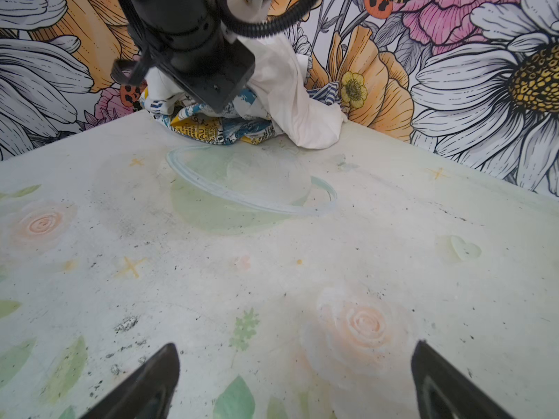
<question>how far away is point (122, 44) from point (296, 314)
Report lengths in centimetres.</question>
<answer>56.2 cm</answer>
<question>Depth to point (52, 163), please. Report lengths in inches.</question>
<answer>15.0 in</answer>
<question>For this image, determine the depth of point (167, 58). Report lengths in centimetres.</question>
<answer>19.8 cm</answer>
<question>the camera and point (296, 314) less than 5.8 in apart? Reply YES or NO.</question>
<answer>NO</answer>
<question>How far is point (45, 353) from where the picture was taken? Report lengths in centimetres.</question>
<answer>20.4 cm</answer>
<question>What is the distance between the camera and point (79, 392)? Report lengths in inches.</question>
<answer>7.3 in</answer>
